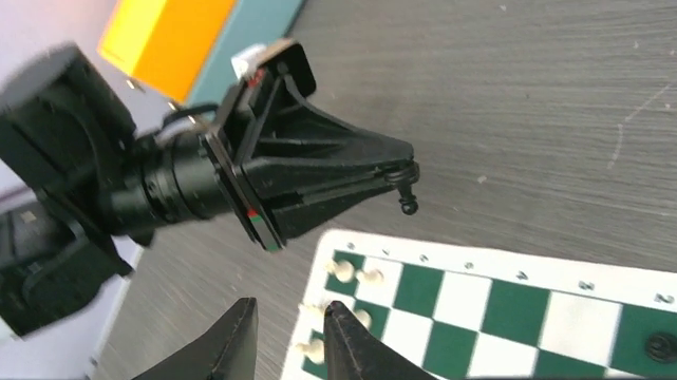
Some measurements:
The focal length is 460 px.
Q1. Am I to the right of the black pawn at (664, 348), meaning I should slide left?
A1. no

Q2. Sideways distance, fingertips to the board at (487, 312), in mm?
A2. 132 millimeters to the right

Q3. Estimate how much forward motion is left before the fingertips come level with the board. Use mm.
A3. 84 millimeters

